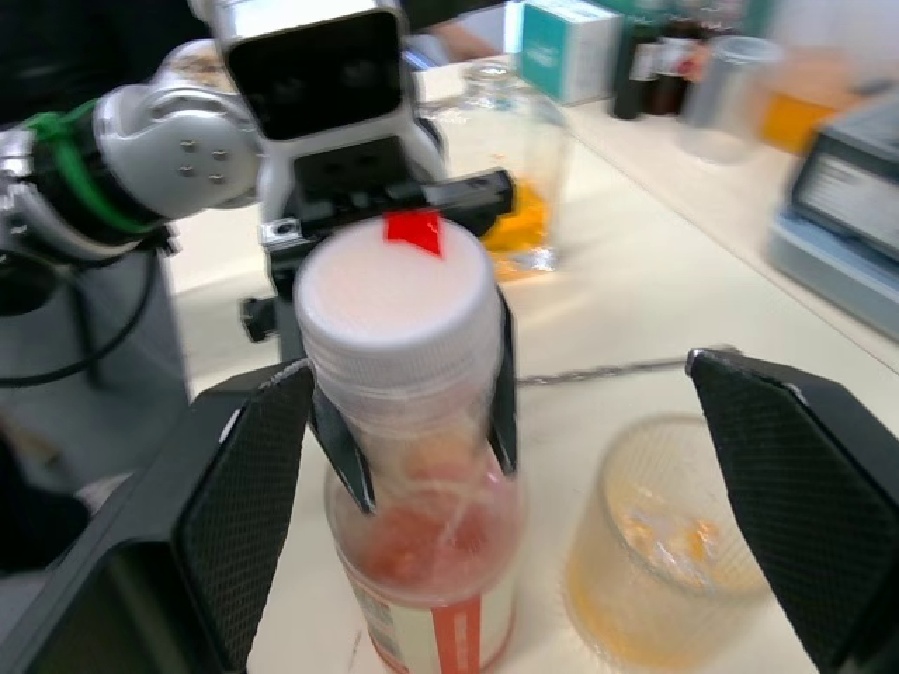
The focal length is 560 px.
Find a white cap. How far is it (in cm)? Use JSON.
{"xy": [401, 322], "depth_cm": 9.4}
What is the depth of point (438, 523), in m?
0.143
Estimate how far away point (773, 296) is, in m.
0.384
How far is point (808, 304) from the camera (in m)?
0.377
